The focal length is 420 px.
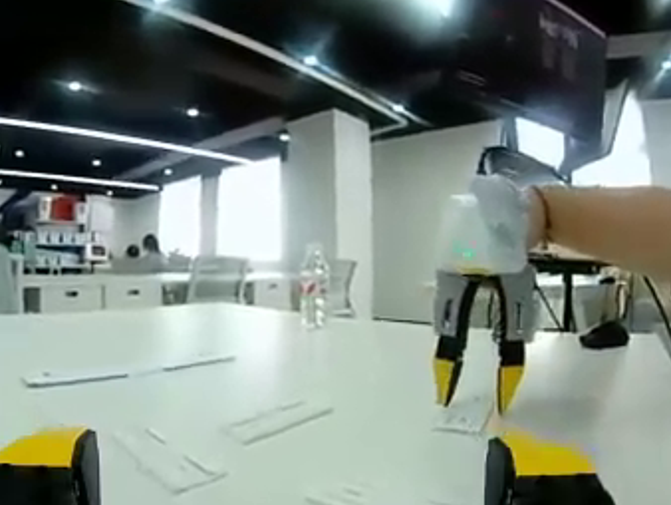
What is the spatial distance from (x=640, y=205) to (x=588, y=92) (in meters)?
0.860

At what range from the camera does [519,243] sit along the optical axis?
0.976ft

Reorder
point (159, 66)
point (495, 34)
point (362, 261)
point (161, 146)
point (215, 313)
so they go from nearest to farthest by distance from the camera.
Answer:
1. point (495, 34)
2. point (215, 313)
3. point (159, 66)
4. point (362, 261)
5. point (161, 146)

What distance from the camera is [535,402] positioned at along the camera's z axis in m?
0.372

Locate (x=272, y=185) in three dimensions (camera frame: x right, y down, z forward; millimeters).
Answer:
(-863, -926, 5752)

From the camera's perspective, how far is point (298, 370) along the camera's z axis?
53.7 cm

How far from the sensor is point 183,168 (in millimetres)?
5847

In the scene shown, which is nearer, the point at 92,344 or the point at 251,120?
the point at 92,344

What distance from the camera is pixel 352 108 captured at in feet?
15.368

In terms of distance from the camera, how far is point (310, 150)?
15.435 feet

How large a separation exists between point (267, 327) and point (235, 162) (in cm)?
541.5

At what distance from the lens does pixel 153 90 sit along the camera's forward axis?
3946 millimetres

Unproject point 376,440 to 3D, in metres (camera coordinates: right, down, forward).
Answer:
(0.036, 0.150, 0.312)

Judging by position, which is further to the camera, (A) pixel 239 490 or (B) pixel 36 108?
(B) pixel 36 108

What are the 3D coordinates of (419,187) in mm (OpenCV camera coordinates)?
(1070, -798, 5166)

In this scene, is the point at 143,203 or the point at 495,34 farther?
the point at 143,203

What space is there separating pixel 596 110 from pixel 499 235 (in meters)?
0.988

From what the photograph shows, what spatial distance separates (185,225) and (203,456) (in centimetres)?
590.1

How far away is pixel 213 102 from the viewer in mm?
4395

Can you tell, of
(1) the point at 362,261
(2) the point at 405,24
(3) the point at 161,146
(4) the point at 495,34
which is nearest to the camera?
(4) the point at 495,34

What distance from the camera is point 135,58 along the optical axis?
3292 mm

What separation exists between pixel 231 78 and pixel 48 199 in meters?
3.206

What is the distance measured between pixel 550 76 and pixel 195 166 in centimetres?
569.7
